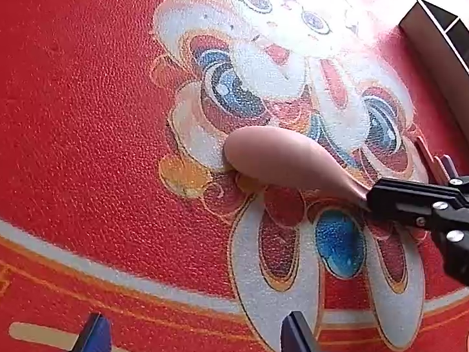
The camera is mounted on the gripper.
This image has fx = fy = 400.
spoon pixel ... <281, 160>
